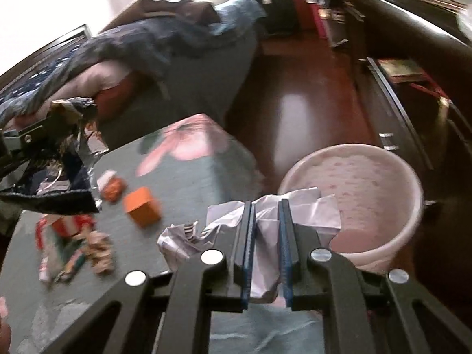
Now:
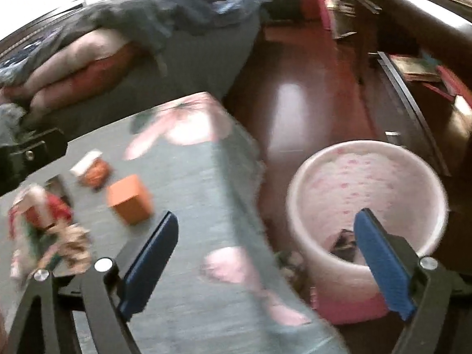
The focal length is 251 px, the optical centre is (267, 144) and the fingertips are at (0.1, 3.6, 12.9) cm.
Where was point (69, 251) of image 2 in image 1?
[93, 251]
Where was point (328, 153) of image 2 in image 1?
[312, 158]
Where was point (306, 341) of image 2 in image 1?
[291, 321]
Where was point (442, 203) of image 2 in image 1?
[417, 196]
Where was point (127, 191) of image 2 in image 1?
[139, 200]
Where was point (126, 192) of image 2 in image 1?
[138, 201]
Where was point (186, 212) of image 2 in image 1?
[190, 213]
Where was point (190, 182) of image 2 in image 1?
[192, 190]
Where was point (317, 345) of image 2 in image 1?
[301, 325]
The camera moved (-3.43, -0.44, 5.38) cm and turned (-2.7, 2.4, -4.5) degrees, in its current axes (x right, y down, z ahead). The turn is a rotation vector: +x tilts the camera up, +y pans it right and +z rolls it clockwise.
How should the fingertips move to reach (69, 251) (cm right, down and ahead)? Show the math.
Match in image 1: (93, 251)
Lens distortion: too large to triangulate
Estimated depth ≈ 17.7 cm
Right of the camera ≈ -20.0 cm
Down from the camera ≈ 10.8 cm
From the fingertips = (right, down, depth) − fingertips = (-20.0, 10.8, 17.7) − (0.1, 3.6, 12.9) = (-20.1, 7.2, 4.8) cm
If I closed now, would that point be between the fingertips? no
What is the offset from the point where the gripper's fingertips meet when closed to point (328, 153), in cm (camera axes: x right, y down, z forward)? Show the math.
Match in image 1: (312, 158)
Lens distortion: small
With the camera's turn undone = (312, 158) rotated by (2.7, -2.4, 4.5) degrees = (300, 149)
Shift in x = 300 − 328 = -28 px
Pixels from centre = 300 − 267 = 33 px
Depth = (focal length × move right − pixels from centre × move ahead) ÷ shift = (251 × (-3.43) − 33 × 5.38) ÷ (-28) = (-860.93 − 177.54) ÷ (-28) = -1038.47 ÷ (-28) = 37.1 cm
Right of the camera = (x − centre x) × depth ÷ focal length = (328 − 267) × 37.1 ÷ 251 = 9.0 cm
Down from the camera = (y − centre y) × depth ÷ focal length = (153 − 144) × 37.1 ÷ 251 = 1.3 cm
From the fingertips = (right, down, depth) − fingertips = (9.0, 1.3, 37.1) − (0.1, 3.6, 12.9) = (8.9, -2.3, 24.2) cm
If I closed now, would that point be between the fingertips? no
